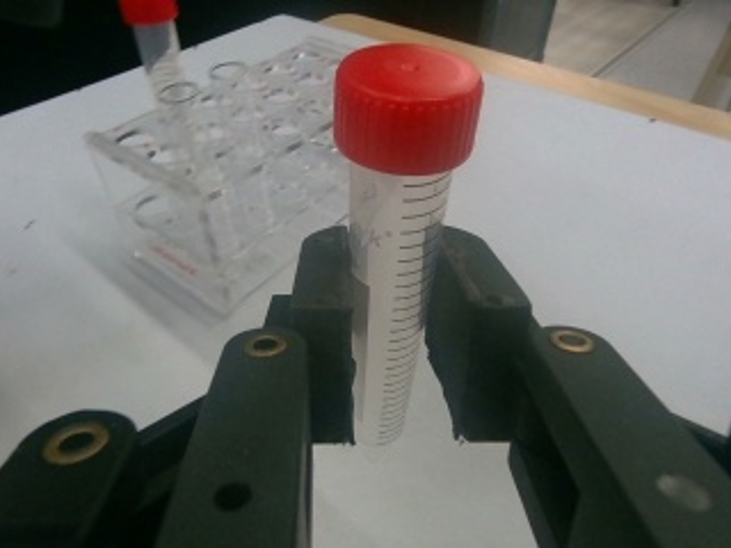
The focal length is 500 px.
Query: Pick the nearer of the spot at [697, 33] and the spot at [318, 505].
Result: The spot at [318, 505].
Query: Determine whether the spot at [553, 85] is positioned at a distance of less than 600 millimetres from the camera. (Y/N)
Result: Y.
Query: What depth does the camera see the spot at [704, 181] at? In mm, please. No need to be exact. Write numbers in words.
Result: Three hundred twenty-six millimetres.
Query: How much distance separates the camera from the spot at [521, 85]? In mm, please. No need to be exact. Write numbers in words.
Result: Four hundred twenty-seven millimetres.
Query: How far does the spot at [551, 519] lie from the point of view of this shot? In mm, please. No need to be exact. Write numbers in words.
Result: Sixty-seven millimetres.
